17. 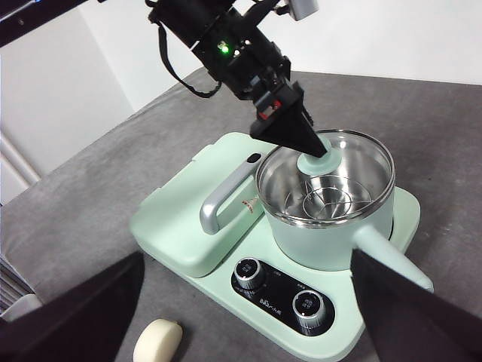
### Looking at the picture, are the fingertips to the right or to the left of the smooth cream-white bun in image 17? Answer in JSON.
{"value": "right"}

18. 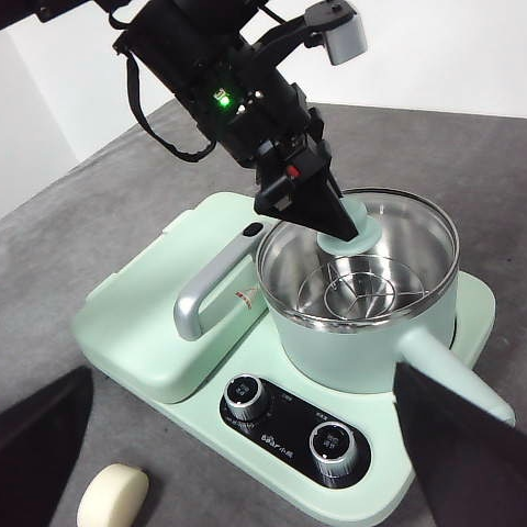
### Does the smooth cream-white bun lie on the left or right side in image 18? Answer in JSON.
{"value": "left"}

